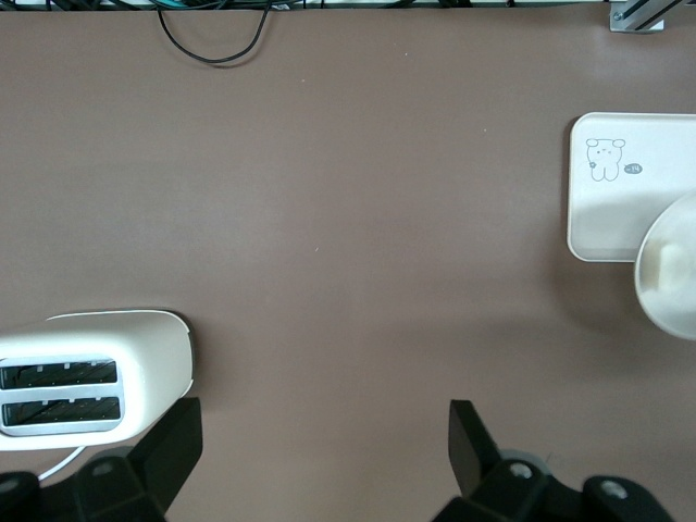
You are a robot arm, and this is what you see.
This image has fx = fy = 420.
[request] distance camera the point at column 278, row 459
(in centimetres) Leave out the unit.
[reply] 64.0
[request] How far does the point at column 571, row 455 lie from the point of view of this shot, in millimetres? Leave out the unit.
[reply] 656
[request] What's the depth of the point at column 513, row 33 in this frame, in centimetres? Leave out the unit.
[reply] 62.1
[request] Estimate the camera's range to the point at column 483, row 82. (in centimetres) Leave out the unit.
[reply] 62.3
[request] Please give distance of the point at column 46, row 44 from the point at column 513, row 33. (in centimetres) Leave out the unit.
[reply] 67.8
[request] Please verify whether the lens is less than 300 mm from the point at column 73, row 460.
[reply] no
